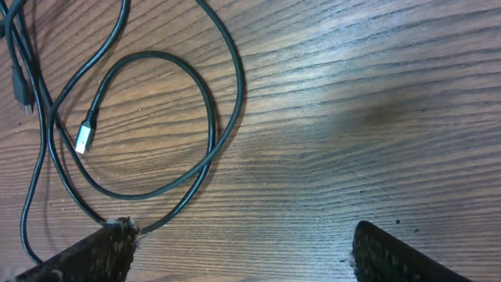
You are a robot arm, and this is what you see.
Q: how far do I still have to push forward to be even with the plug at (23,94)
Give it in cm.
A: 16.0 cm.
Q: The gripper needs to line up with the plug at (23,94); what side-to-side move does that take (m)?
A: 0.212 m to the left.
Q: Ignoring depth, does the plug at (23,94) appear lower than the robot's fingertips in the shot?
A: No.
